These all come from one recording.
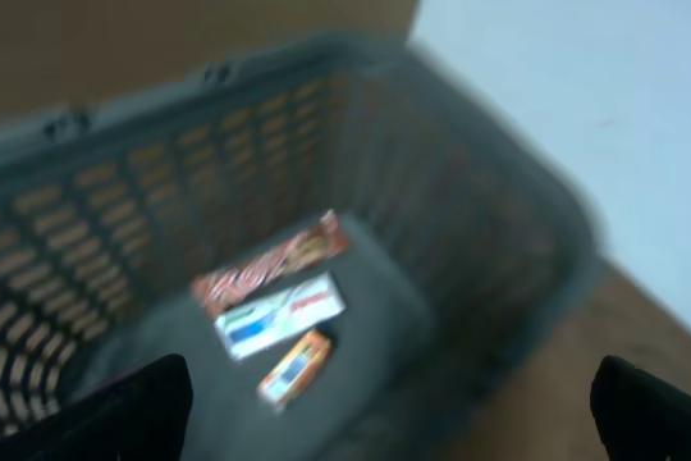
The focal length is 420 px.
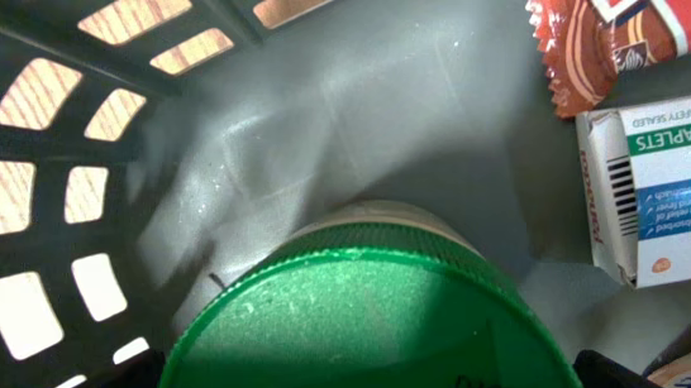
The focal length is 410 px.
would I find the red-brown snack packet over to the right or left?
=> Right.
